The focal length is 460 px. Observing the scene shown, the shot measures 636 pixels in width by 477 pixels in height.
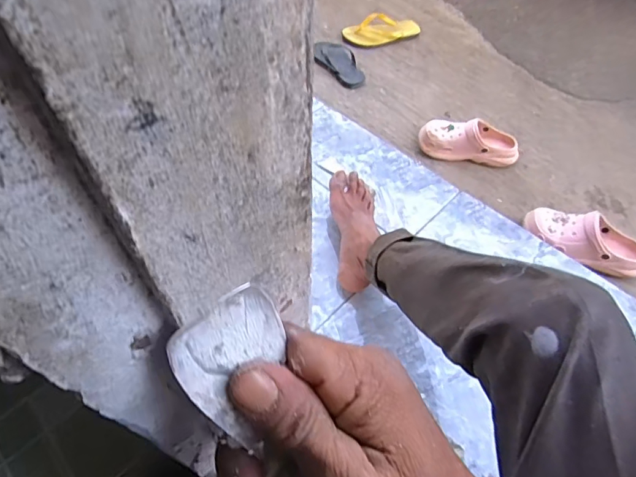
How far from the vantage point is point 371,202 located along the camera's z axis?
37.15 inches

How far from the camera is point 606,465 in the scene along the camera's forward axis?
1.244 ft

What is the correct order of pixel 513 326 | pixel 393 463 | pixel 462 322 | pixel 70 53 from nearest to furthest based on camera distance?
pixel 70 53 → pixel 393 463 → pixel 513 326 → pixel 462 322

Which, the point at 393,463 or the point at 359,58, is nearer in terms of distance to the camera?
the point at 393,463

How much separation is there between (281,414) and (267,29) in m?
0.14

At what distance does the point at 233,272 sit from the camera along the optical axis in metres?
0.16

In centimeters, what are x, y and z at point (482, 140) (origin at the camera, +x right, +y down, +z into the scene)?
(40.2, -24.1, 113.8)

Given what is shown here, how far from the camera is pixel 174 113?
0.324 ft

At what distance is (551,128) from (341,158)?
2.059 ft

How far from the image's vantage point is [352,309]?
841 millimetres

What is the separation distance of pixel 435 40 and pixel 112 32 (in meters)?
1.53

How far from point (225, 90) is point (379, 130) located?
1.14 meters

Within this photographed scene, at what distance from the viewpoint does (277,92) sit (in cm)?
11.9

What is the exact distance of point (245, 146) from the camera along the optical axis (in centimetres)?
12.4

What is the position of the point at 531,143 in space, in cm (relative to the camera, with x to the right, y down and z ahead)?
(56.0, -25.1, 123.1)

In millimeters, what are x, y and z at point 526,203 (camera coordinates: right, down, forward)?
(494, -84, 1112)

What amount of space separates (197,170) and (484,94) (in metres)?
1.35

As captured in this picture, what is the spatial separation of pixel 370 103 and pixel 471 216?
0.47 m

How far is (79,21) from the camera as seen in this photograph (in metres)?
0.07

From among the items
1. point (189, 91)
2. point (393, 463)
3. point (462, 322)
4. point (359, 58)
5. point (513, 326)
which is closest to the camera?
point (189, 91)

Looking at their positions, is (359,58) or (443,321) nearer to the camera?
(443,321)

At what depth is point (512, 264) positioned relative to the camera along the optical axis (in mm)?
496

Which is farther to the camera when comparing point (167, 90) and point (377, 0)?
point (377, 0)
